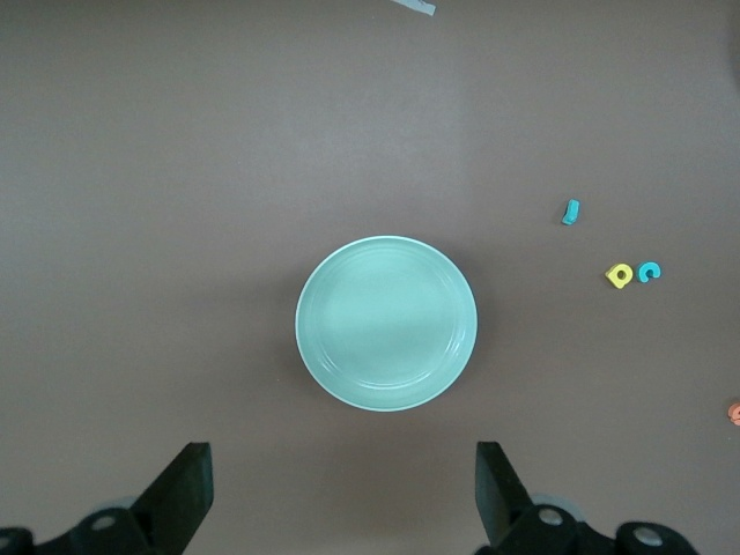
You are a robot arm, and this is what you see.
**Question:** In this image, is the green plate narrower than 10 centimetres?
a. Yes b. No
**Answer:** b.

